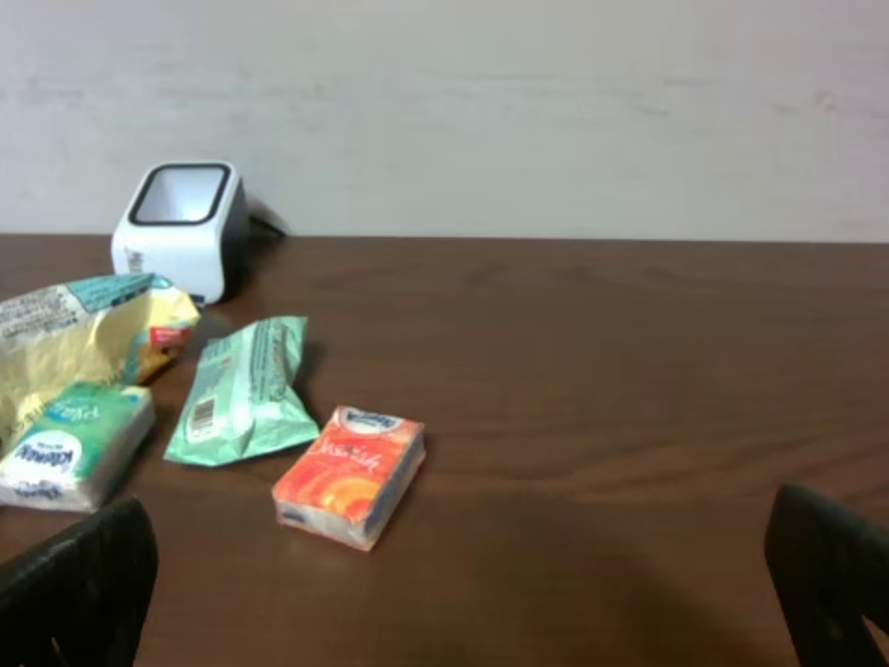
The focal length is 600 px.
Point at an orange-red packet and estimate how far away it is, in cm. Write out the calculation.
Pixel: (341, 488)
Endpoints: (313, 533), (381, 416)
Size in pixels = sqrt((381 - 313)^2 + (533 - 416)^2) = 135 px
Physical size ≈ 6.9 cm
Distance from the camera = focal length * physical size / size in pixels = 600 * 6.9 / 135 = 30.7 cm
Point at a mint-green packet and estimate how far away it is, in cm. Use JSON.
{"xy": [243, 417], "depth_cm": 32.8}
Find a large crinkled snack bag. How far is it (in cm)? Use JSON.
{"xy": [95, 330], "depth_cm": 35.7}
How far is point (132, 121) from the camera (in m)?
0.56
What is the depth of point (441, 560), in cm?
28.3
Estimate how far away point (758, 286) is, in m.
0.51
